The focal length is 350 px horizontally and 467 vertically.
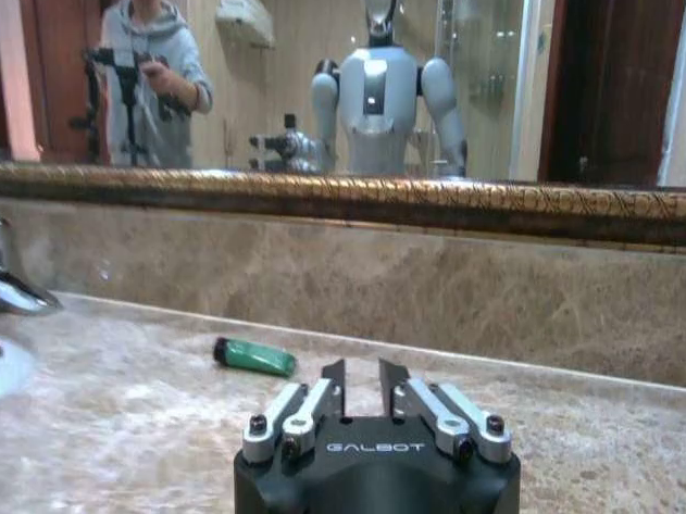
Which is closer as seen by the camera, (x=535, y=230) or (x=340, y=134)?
(x=535, y=230)

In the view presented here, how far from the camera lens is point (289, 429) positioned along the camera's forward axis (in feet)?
0.41

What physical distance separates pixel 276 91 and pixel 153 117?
1541mm

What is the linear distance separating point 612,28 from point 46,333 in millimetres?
1614

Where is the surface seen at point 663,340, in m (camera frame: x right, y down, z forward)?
(0.385, 0.075, 0.419)

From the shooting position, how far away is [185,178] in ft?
1.78

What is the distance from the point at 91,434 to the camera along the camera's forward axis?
33.1cm

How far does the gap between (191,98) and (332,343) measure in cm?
126.7

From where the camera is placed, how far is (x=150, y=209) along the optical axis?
0.59 meters

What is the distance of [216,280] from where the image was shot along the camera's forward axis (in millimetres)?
568

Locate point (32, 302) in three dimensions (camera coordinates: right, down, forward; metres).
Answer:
(-0.504, 0.056, 0.572)

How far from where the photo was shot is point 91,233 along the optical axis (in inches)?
24.43

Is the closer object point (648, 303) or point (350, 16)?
point (648, 303)

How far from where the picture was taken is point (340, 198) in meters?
0.49

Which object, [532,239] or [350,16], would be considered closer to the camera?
[532,239]

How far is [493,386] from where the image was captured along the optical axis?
0.42 metres

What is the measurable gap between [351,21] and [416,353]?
106.45 inches

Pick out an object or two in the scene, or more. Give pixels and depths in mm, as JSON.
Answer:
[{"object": "green packet", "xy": [253, 358], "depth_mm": 431}]
